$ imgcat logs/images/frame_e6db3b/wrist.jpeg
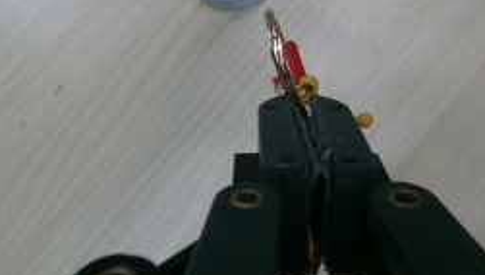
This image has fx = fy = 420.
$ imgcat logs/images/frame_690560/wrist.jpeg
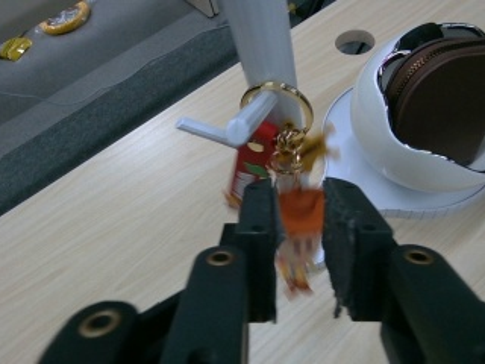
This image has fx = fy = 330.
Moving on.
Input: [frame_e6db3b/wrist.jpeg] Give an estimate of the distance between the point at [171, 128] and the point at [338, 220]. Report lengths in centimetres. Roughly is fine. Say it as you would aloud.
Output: Twenty centimetres.
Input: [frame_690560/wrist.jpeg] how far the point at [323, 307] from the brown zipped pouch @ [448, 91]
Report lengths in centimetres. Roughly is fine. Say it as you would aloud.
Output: Nineteen centimetres.
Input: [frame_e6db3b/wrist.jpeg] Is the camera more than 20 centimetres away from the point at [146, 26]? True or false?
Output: True.
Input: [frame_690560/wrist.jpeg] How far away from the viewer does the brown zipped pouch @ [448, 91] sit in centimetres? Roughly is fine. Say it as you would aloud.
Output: Twenty-one centimetres.
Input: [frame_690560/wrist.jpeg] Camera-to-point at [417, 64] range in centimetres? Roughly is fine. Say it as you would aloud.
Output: Twenty-one centimetres.
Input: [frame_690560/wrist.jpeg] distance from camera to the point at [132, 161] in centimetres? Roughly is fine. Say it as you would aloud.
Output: Thirty-nine centimetres.
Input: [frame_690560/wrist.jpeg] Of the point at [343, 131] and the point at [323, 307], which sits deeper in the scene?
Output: The point at [343, 131].
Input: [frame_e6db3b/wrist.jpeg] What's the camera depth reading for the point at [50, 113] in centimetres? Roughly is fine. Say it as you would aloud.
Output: Twenty-nine centimetres.
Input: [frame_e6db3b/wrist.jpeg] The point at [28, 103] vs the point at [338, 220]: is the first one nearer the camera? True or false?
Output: False.
